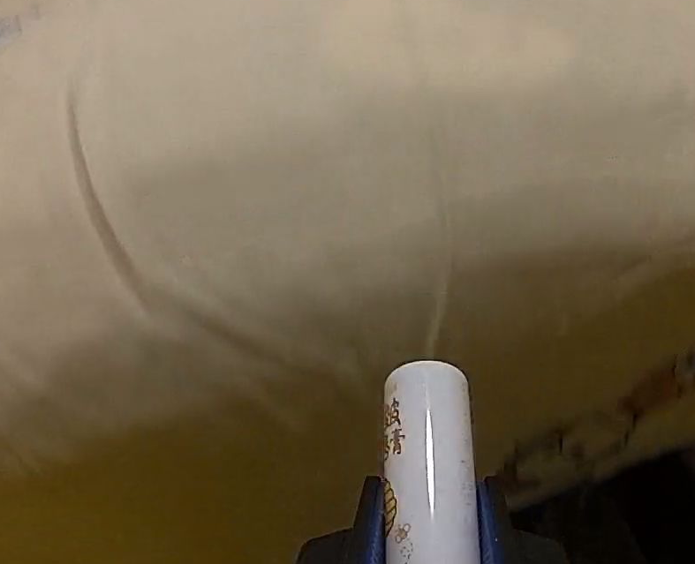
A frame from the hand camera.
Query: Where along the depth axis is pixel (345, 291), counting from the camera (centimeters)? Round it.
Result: Roughly 14 cm
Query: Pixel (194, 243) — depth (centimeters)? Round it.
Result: Roughly 13 cm
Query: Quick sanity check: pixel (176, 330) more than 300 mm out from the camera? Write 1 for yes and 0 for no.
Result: 0
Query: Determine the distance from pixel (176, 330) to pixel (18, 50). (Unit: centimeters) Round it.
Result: Roughly 16 cm
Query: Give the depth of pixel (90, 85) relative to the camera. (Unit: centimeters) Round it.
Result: Roughly 15 cm
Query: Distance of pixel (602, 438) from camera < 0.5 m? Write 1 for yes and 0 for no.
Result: 1
